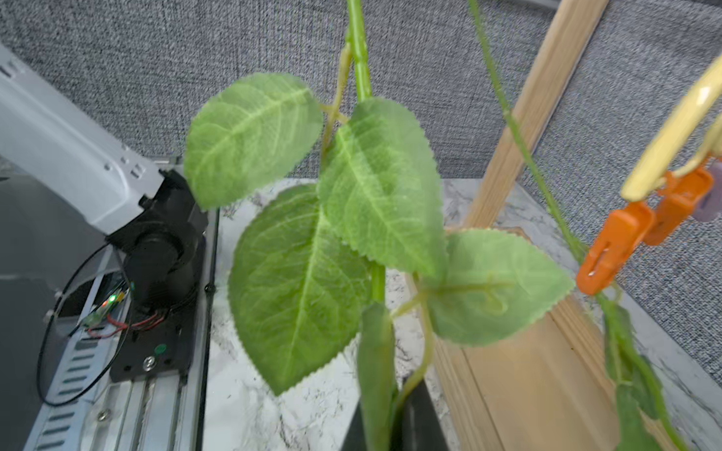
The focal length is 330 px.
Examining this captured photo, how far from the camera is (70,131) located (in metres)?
0.31

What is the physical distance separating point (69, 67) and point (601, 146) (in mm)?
993

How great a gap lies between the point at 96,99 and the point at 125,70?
0.235 feet

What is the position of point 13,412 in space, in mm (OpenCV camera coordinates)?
(-316, 159, 344)

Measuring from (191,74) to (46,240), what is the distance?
314 mm

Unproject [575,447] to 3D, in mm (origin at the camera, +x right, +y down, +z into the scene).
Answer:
(255, 244, 378)

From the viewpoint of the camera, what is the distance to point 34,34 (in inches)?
20.60

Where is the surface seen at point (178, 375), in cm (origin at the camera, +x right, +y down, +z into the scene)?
(-19.4, 15.1, 38.7)

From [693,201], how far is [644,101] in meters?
0.58

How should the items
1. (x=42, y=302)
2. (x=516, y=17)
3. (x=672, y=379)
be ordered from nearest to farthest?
(x=42, y=302)
(x=672, y=379)
(x=516, y=17)

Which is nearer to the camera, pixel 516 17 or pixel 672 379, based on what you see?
pixel 672 379

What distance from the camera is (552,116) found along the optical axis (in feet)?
2.58

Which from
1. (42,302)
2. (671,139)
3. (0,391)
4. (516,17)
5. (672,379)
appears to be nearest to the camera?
(671,139)

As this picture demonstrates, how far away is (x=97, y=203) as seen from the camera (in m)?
0.34

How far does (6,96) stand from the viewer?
0.917ft

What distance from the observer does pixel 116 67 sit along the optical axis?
1.870ft

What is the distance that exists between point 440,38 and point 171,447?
0.71m

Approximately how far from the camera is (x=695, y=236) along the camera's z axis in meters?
0.51

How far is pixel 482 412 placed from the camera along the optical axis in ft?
1.30

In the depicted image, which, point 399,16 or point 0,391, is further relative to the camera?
point 399,16

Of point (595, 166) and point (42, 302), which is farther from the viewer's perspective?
point (595, 166)

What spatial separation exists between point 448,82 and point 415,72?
86mm

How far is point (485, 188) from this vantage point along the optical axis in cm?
49.3
